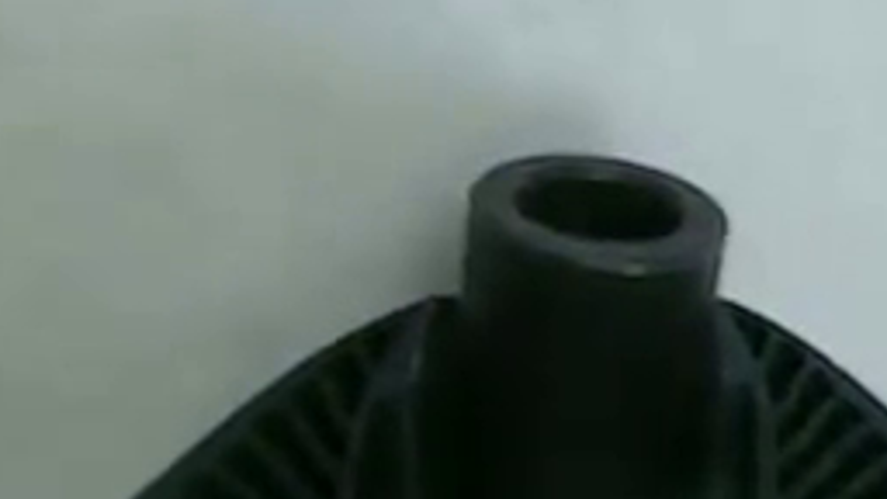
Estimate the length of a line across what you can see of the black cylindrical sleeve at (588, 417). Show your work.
Physical size ~ 1.9 cm
Edge pixels: (458, 402), (709, 432)
Size in pixels = sqrt((709 - 458)**2 + (432 - 402)**2) = 253 px
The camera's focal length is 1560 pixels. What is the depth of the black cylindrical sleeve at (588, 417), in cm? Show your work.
Distance from the camera = focal length * physical size / size in pixels = 1560 * 1.9 / 253 = 11.7 cm
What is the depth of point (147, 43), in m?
0.12
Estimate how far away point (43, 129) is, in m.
0.12
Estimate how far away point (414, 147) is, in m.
0.12
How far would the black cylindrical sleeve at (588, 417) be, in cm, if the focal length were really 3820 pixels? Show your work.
Distance from the camera = focal length * physical size / size in pixels = 3820 * 1.9 / 253 = 28.7 cm
